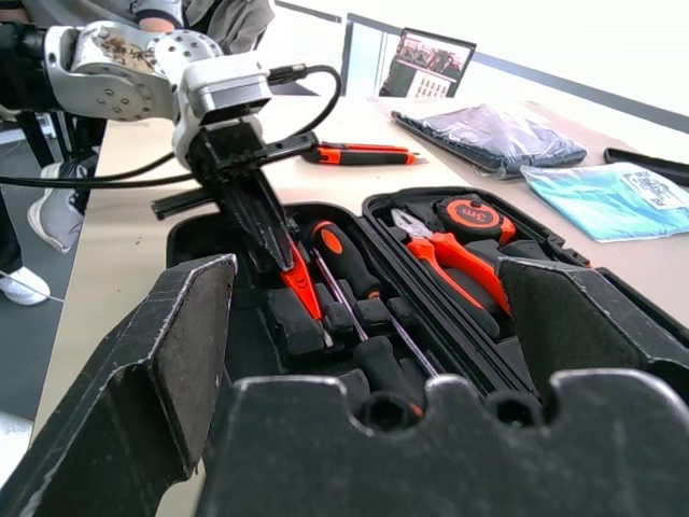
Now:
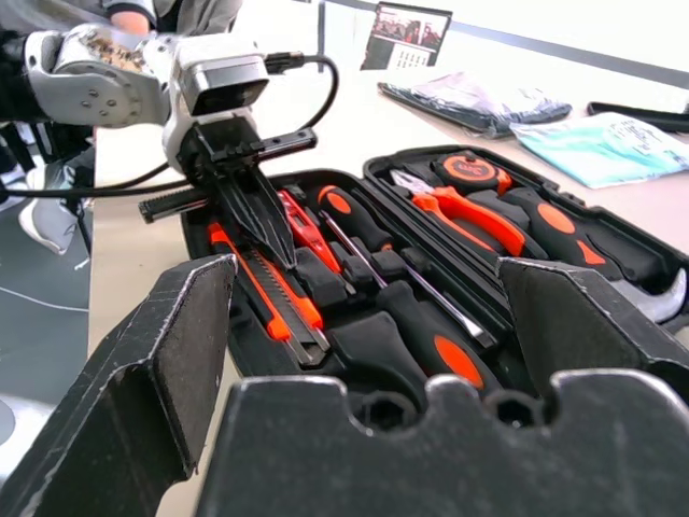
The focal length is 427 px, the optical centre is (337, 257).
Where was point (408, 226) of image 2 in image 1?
[399, 274]
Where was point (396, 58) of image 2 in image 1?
[417, 85]
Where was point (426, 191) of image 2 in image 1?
[425, 235]
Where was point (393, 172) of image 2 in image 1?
[394, 212]
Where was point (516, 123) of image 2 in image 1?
[527, 166]
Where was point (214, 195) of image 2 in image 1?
moved
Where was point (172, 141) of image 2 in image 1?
moved
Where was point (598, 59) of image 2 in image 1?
[618, 105]
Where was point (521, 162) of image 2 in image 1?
[528, 210]
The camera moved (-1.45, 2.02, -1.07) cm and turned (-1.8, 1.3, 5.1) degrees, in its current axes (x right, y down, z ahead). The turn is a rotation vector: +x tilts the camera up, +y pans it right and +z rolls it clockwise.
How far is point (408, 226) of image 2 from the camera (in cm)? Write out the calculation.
Match in image 1: (399, 274)
Lens distortion: small
Without the rotation = (399, 274) rotated by (1.8, -1.3, -5.1) degrees = (390, 255)
Parallax in y = 255 − 226 = 29 px
Pixels from centre = 255 − 257 = -2 px
Depth = (focal length × move down − pixels from centre × move ahead) ÷ parallax = (427 × 2.02 − (-2) × (-1.07)) ÷ 29 = (862.54 − 2.14) ÷ 29 = 860.4 ÷ 29 = 29.7 cm
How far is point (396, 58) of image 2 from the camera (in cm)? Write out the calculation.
Match in image 1: (417, 85)
Lens distortion: small
Without the rotation = (417, 85) rotated by (1.8, -1.3, -5.1) degrees = (392, 64)
Parallax in y = 64 − 58 = 6 px, too small to triangulate
Depth ≈ 106.0 cm
